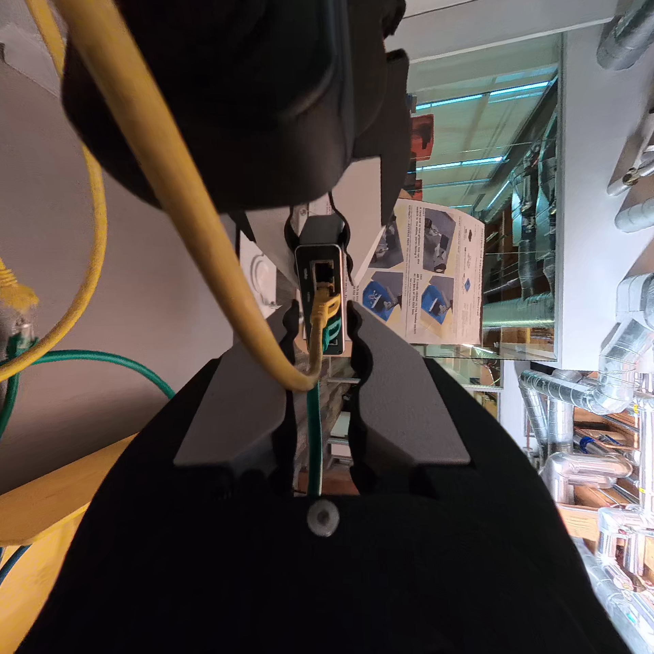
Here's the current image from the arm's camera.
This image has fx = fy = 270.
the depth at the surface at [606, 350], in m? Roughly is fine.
2.19m
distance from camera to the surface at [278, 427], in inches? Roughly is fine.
3in
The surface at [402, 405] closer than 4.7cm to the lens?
no
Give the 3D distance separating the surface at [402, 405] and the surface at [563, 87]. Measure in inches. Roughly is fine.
146in
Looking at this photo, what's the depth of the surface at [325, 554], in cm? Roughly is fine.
5cm
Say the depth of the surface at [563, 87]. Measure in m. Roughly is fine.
2.37m
